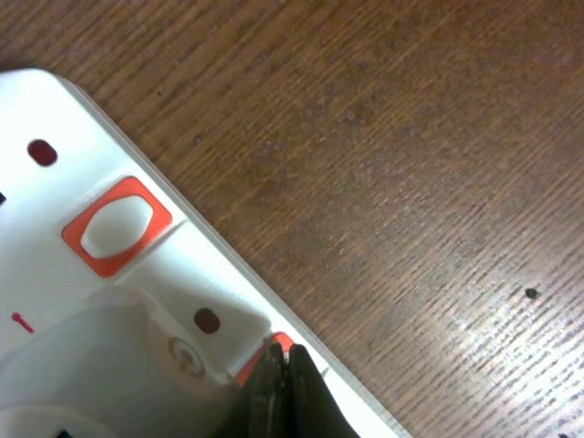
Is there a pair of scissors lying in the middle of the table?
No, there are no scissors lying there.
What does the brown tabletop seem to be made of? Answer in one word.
Wood
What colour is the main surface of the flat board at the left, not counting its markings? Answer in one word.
White
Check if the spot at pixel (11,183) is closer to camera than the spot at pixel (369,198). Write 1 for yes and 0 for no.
1
